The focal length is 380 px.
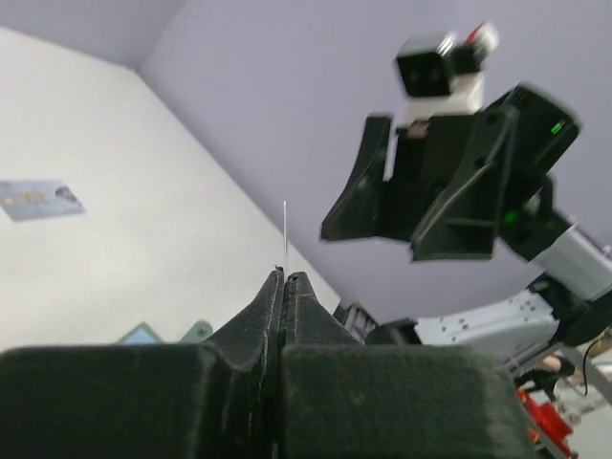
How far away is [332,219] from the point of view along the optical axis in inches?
10.17

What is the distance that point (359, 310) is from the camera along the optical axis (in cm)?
84.2

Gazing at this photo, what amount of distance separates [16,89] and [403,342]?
2.046ft

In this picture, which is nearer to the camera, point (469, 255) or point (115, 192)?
point (469, 255)

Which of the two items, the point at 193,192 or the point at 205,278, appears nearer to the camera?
the point at 205,278

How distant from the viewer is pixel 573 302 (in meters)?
0.48

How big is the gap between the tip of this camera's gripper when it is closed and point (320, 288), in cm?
64.7

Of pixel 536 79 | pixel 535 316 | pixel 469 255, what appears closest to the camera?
pixel 469 255

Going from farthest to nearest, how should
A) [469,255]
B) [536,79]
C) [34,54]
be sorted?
[536,79]
[34,54]
[469,255]

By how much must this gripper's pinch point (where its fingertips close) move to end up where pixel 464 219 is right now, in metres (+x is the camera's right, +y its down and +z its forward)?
(0.106, -0.028, 0.090)

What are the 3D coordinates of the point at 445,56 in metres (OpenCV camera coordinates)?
(0.098, -0.127, 0.266)

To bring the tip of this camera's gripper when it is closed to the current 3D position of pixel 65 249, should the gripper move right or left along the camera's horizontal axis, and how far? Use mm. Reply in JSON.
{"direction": "left", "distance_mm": 244}

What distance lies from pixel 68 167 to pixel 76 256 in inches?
5.96

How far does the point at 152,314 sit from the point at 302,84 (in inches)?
22.49

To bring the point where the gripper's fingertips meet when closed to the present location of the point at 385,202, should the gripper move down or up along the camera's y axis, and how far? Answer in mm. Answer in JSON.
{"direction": "up", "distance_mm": 45}

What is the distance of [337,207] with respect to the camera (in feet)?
0.86

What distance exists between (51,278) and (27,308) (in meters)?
0.04

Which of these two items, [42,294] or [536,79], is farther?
[536,79]

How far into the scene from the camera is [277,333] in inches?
3.37

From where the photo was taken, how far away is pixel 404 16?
2.316ft

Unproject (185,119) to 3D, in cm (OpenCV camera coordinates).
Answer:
(-28.7, -26.8, 86.7)

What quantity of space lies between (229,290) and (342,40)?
54.3 cm

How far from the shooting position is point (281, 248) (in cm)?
77.6

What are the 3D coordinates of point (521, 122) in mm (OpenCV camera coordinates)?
(182, -95, 316)

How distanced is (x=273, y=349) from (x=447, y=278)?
76.9 cm

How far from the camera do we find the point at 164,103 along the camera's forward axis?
87.3 centimetres

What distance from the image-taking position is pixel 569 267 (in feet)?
1.44
